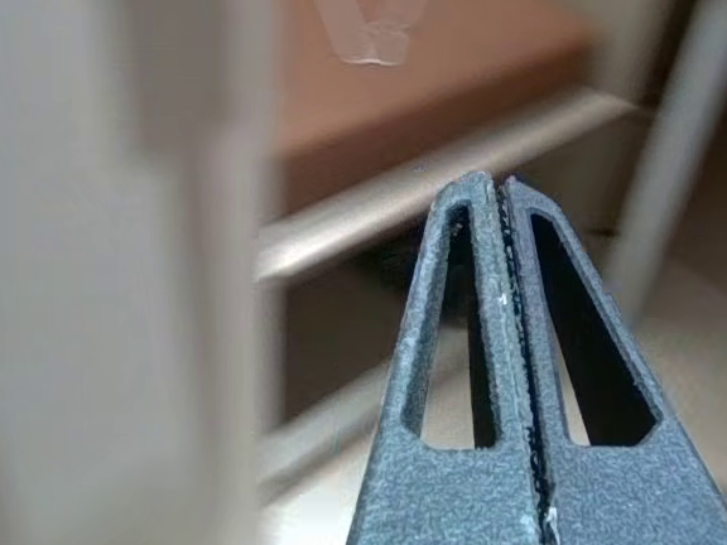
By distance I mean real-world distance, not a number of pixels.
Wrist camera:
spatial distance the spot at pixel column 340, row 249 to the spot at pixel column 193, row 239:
12 inches
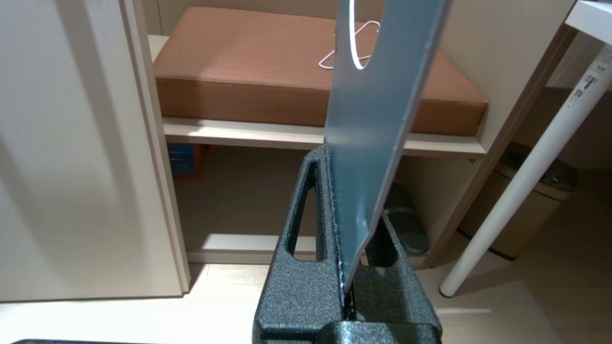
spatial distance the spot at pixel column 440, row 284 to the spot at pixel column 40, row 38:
39 inches
